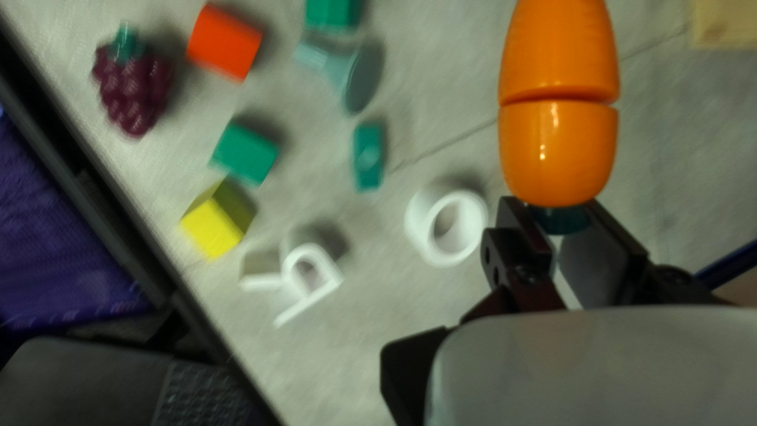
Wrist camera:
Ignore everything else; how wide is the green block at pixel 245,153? Something like 4.1 cm.
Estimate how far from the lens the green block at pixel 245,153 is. Approximately 31.1 cm.
